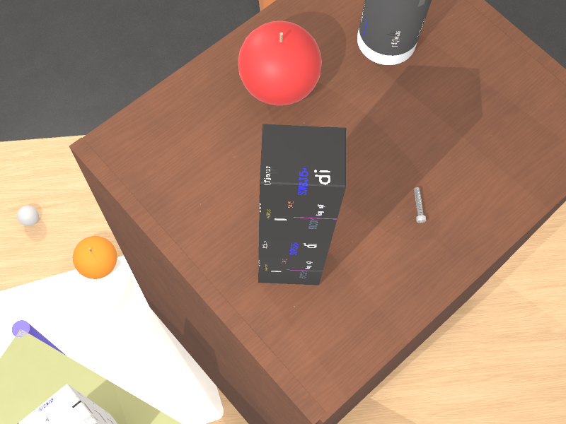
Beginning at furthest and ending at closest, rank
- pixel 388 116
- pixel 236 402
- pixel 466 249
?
pixel 236 402 > pixel 388 116 > pixel 466 249

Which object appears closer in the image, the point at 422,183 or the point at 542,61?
the point at 422,183

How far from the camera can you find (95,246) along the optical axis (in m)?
1.09

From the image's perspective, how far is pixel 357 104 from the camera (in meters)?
0.66

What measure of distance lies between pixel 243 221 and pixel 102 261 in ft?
1.74

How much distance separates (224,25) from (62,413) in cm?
192.4

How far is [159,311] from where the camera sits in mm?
1015

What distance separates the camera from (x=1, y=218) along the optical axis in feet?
3.81

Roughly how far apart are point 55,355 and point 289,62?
0.38 metres

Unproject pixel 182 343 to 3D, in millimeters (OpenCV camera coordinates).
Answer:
(-143, 186, 1064)

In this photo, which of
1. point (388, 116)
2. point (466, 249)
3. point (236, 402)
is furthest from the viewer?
point (236, 402)

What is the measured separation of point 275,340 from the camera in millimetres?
574

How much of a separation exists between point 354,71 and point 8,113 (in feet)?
5.76

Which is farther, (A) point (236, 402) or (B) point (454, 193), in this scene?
(A) point (236, 402)

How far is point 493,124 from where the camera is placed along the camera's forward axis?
2.140ft

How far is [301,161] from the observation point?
420 mm

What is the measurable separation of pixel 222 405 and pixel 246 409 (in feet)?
0.48

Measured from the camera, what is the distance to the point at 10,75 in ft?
7.34

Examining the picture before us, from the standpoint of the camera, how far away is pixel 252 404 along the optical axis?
827mm

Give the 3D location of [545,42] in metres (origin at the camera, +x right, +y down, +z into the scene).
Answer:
(0.819, -0.530, 2.347)

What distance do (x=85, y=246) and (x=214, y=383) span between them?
0.27 metres

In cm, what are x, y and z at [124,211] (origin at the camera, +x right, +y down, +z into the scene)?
(-13.0, 0.0, 61.6)

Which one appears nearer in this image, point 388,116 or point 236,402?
point 388,116
